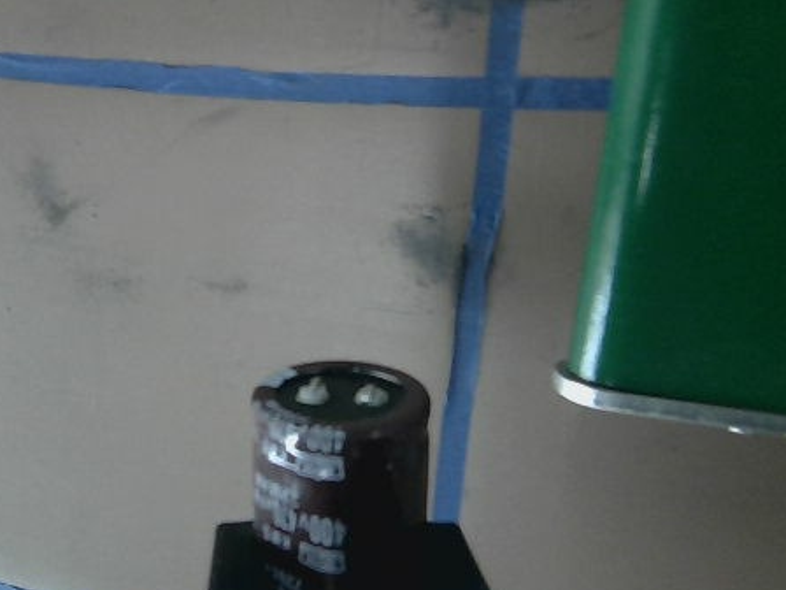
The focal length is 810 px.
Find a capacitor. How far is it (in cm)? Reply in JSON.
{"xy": [341, 453], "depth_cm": 12.8}
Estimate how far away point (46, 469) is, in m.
0.354
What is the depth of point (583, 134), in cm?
26.0
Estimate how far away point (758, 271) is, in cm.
19.9
